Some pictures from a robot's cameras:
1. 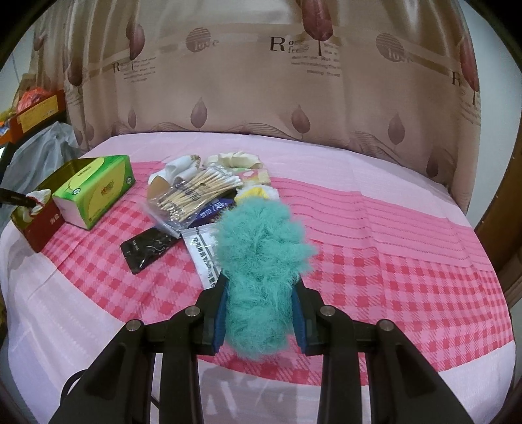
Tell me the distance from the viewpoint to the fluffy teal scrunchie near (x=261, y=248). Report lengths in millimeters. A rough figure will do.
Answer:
116
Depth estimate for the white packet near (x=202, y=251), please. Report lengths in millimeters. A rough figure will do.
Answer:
199
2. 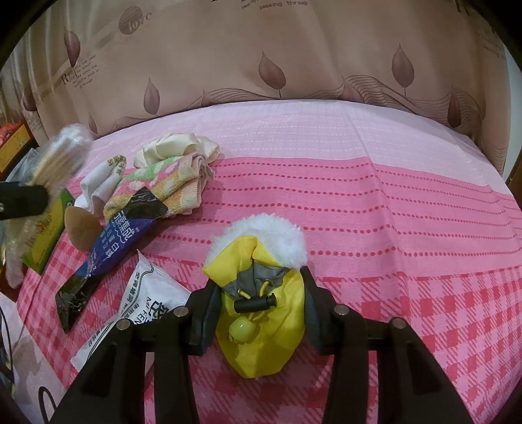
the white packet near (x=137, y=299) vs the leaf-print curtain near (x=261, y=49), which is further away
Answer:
leaf-print curtain
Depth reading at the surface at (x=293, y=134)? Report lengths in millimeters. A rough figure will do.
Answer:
244
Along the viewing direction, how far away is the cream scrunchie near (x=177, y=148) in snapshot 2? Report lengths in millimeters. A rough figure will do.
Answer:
176
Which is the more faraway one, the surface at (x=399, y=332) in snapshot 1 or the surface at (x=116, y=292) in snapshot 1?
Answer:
surface at (x=116, y=292) in snapshot 1
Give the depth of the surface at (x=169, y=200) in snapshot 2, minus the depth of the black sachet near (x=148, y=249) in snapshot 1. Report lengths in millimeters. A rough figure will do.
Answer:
-46
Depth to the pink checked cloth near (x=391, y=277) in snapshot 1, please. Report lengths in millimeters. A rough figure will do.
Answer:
197
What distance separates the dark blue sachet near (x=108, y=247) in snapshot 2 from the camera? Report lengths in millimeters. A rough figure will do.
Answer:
130
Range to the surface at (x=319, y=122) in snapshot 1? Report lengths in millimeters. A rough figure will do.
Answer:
438
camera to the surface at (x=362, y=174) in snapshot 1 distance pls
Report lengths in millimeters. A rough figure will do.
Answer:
384
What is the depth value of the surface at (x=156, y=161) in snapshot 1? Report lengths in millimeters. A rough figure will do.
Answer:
391
